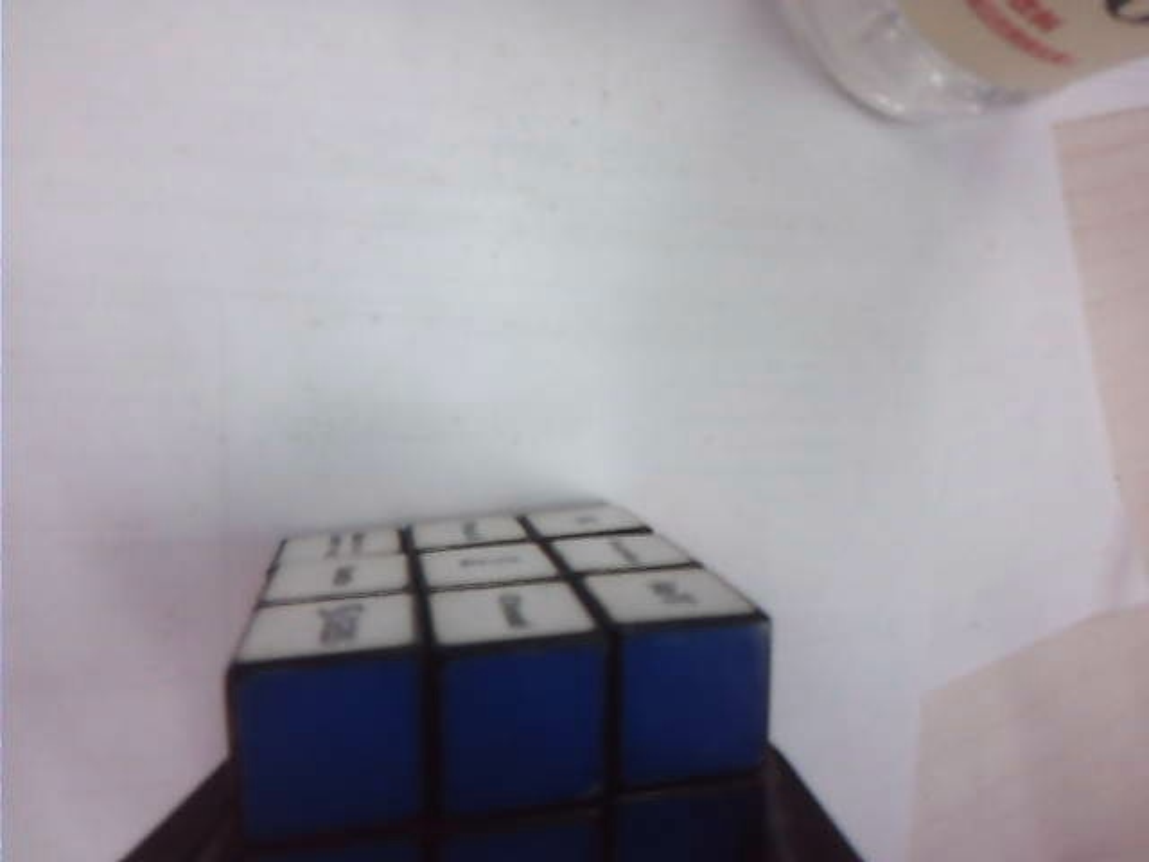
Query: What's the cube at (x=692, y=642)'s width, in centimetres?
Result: 1.7 cm.
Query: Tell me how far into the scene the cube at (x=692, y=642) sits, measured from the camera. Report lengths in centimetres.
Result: 8.7 cm.
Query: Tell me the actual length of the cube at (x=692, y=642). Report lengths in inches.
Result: 1.0 in.
